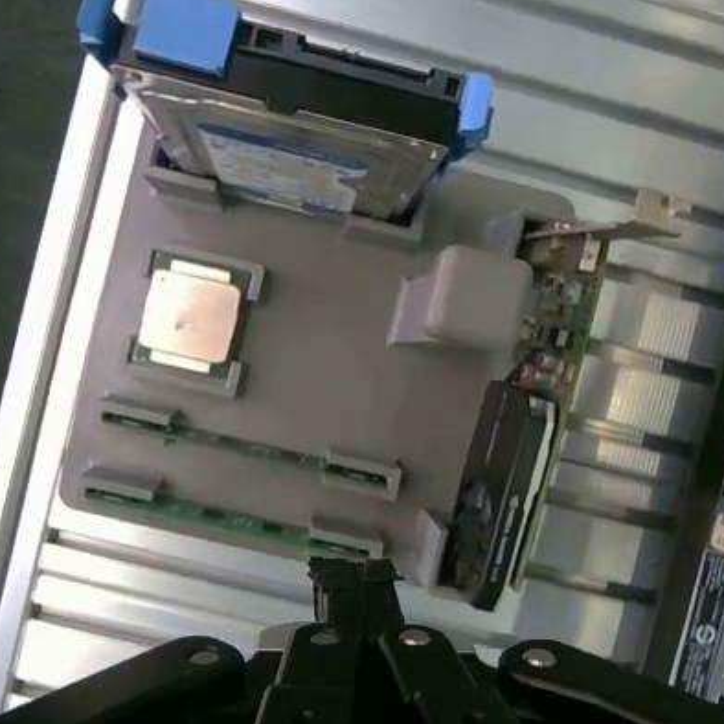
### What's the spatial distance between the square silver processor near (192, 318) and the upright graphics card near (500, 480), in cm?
Roughly 15.7 cm in a straight line.

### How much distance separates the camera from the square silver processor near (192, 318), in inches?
13.4 in.

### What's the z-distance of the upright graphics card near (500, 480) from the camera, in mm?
295 mm.

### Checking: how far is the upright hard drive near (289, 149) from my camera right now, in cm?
Its depth is about 24.5 cm.

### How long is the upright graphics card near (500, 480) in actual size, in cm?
Estimated 8.9 cm.

